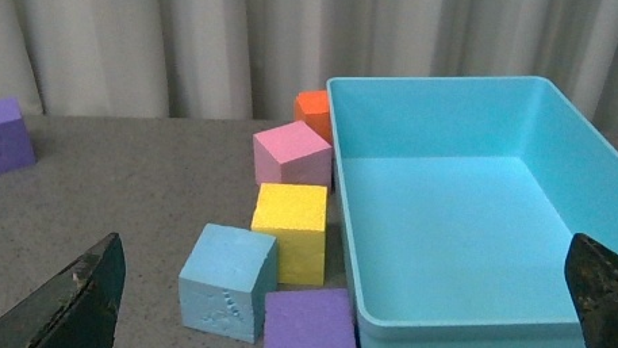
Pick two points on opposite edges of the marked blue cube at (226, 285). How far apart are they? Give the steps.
True size: about 8.3 cm
Opposite edges: (215, 333), (240, 228)
Apparent size = sqrt((240 - 215)^2 + (333 - 228)^2) = 108 px
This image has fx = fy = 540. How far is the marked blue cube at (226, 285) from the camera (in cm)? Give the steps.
Depth = focal length * true size / apparent size = 540 * 8.3 / 108 = 41.5 cm
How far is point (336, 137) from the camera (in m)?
0.493
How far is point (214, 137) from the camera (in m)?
0.681
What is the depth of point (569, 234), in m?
0.514
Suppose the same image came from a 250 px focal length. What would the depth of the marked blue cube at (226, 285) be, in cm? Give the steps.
Depth = focal length * true size / apparent size = 250 * 8.3 / 108 = 19.2 cm
